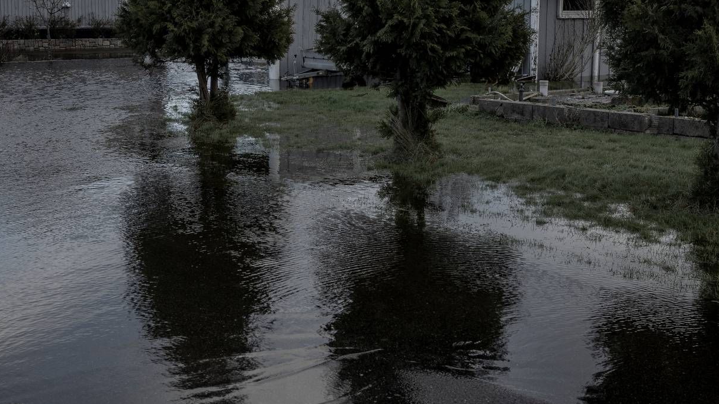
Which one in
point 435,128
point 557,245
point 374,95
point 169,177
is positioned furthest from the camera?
point 374,95

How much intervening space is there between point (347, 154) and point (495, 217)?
11.6ft

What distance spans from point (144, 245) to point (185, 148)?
15.3 feet

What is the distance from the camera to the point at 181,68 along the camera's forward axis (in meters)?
23.1

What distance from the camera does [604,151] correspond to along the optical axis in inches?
451

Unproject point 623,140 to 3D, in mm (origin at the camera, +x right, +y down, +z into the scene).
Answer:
(3621, -857, 12368)

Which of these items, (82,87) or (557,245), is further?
(82,87)

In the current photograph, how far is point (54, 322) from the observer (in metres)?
5.56

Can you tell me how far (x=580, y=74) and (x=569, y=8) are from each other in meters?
1.54

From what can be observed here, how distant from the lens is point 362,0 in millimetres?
9985

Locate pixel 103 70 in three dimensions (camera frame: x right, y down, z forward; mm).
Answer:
(-6507, -3347, 21674)

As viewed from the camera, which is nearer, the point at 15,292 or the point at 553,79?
the point at 15,292

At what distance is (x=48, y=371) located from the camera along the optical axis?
191 inches

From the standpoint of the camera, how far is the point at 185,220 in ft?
26.9

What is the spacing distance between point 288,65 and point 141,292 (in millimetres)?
14552

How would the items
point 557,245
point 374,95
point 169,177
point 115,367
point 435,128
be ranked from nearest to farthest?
point 115,367 < point 557,245 < point 169,177 < point 435,128 < point 374,95

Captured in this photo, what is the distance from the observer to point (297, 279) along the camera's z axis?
662 centimetres

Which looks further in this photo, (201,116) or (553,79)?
(553,79)

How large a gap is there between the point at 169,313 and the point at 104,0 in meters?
25.6

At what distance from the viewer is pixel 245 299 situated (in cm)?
616

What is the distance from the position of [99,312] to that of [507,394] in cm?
273

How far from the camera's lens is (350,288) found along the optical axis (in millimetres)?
6471

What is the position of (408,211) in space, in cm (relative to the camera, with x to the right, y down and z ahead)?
(48, 9, 873)
